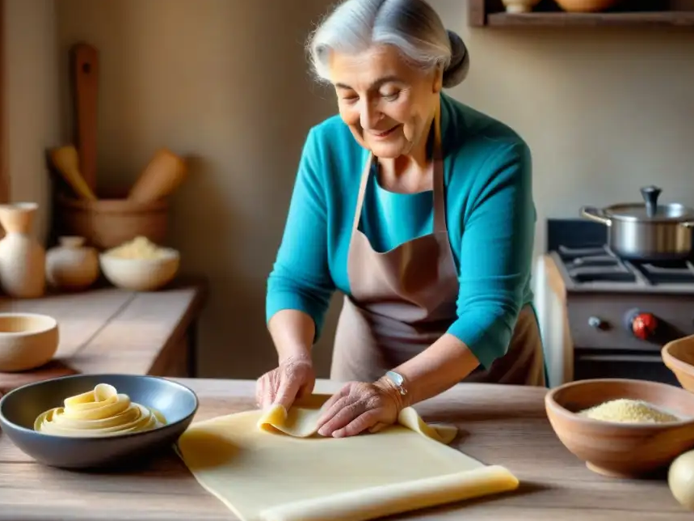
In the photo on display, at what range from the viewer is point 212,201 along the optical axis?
3.19 metres

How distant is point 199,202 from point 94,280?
521mm

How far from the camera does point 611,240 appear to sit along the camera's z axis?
9.68 ft

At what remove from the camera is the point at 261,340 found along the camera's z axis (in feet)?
10.8

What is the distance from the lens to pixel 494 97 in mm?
3105

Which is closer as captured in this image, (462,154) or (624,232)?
(462,154)

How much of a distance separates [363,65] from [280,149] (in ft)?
4.61

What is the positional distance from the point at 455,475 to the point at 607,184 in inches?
76.2

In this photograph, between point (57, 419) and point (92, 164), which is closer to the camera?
point (57, 419)

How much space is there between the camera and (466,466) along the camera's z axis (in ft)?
4.71

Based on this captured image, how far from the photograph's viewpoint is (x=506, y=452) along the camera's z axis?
1.53m

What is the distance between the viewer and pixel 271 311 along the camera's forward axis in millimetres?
2018

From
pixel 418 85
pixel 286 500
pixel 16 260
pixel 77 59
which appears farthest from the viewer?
pixel 77 59

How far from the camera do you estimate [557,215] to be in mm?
3169

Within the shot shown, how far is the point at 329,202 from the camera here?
2.08 meters

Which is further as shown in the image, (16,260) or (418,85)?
(16,260)

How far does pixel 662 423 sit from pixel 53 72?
87.9 inches

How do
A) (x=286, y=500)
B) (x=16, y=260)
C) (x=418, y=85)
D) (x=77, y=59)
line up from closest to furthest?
(x=286, y=500) → (x=418, y=85) → (x=16, y=260) → (x=77, y=59)

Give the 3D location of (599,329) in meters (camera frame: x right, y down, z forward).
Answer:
(0.63, 0.17, 2.65)

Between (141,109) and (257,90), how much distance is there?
0.35 metres

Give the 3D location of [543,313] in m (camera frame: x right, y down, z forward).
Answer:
(0.58, 0.16, 3.10)

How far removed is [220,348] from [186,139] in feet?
2.15

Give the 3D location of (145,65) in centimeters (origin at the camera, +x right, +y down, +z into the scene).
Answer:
(-60, -58, 312)
